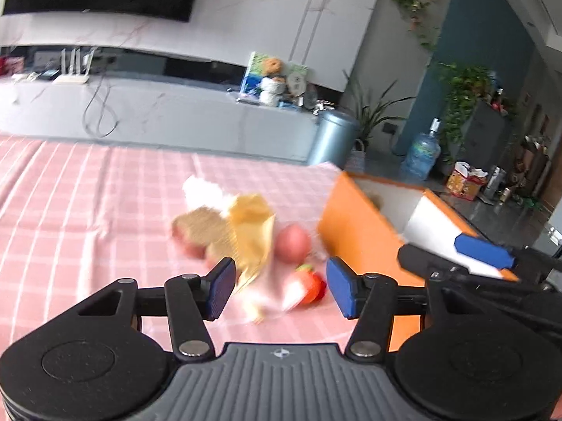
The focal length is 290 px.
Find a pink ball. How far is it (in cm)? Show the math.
Position in the image: (293, 244)
Edges: (283, 261), (302, 228)
Size in the image = √((302 - 283)² + (261 - 228)²) = 38 px
True size ≈ 5.2 cm
Depth = focal length · true size / size in the image = 290 · 5.2 / 38 = 39.7 cm
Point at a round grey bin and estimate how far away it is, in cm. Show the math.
Position in the image: (339, 130)
Edges: (315, 136), (352, 145)
Size in the image = √((352 - 315)² + (145 - 136)²) = 38 px
True size ≈ 22.8 cm
Depth = focal length · true size / size in the image = 290 · 22.8 / 38 = 174.0 cm
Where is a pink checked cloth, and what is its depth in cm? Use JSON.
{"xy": [63, 219], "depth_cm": 31.8}
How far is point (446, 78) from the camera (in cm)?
214.6
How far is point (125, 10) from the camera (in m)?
1.145
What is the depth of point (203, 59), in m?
1.563
